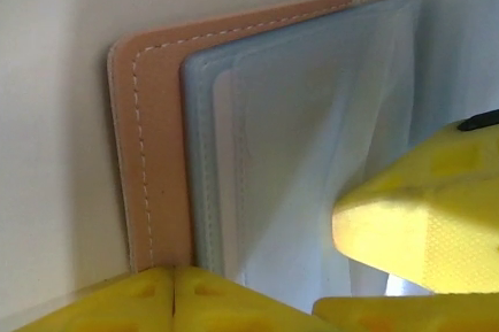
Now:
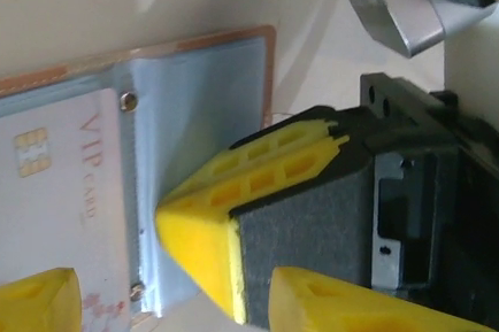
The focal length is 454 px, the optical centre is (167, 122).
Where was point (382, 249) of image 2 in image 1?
out of view
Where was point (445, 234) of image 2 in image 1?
out of view
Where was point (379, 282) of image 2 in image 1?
out of view
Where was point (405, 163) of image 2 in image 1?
out of view
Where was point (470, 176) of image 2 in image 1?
out of view
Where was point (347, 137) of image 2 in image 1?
out of view
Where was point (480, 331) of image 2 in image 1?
on the gripper
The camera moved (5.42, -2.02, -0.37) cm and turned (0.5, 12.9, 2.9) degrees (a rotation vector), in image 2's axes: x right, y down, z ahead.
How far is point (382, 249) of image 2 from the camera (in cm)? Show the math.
In image 1: out of view, so can't triangulate
Depth by eye ≈ 12.2 cm
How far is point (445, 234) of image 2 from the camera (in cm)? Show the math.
In image 1: out of view, so can't triangulate
Depth by eye ≈ 11.6 cm
